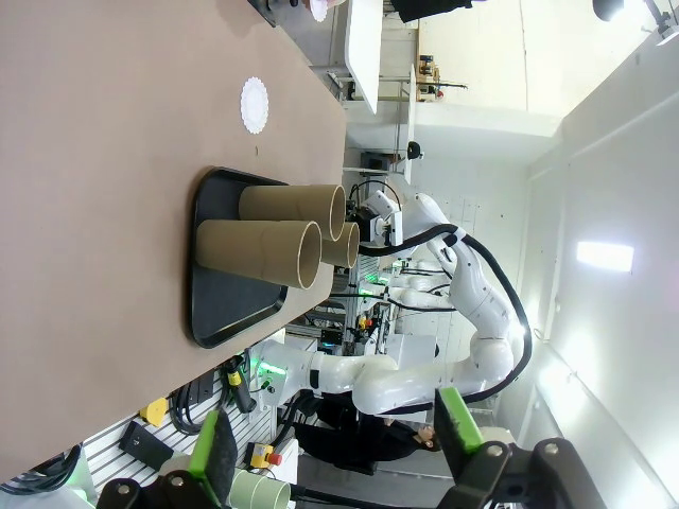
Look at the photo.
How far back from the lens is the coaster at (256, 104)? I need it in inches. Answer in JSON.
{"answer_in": 25.1}
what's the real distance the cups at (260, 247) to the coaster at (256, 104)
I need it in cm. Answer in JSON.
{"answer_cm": 32.5}
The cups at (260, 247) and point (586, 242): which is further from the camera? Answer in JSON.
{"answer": "point (586, 242)"}
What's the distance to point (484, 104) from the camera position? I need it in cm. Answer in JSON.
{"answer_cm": 382.9}
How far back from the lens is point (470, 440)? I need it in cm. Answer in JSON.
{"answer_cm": 9.9}
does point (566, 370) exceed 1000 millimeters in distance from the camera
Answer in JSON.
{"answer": true}
